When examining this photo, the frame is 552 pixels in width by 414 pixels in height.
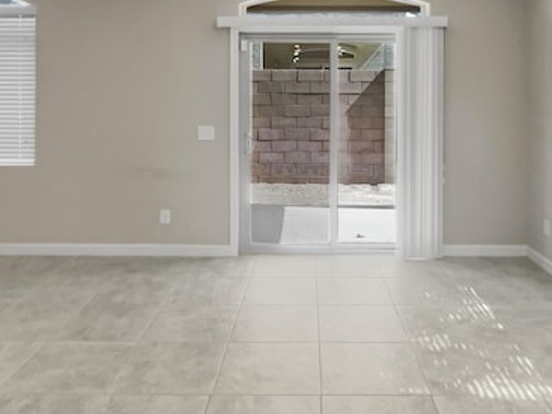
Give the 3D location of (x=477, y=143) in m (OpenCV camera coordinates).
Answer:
(1.69, -0.53, 5.71)

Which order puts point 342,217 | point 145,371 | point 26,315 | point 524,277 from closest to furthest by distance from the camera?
point 145,371, point 26,315, point 524,277, point 342,217

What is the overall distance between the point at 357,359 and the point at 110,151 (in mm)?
3181

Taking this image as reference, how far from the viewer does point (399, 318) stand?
404 centimetres

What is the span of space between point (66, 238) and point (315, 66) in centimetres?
262

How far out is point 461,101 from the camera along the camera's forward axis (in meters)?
5.69

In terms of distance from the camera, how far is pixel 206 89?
222 inches

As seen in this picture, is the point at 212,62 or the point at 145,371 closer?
the point at 145,371

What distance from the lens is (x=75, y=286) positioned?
4.68m

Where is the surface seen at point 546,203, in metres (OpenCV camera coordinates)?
(2.09, -0.03, 5.26)

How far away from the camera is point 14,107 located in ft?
18.6

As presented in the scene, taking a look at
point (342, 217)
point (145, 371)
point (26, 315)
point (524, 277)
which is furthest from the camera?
point (342, 217)

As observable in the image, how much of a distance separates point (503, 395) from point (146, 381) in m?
1.56

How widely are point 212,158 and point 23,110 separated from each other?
170 centimetres

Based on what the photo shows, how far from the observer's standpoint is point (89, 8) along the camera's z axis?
5.56m

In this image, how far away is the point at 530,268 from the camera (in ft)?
17.5

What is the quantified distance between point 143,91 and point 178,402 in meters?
3.43

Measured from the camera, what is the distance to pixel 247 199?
583cm

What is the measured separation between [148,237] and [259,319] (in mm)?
2044

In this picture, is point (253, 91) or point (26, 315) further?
point (253, 91)

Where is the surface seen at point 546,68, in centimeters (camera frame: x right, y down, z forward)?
(207, -106, 520)

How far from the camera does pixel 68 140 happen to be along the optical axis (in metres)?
5.64
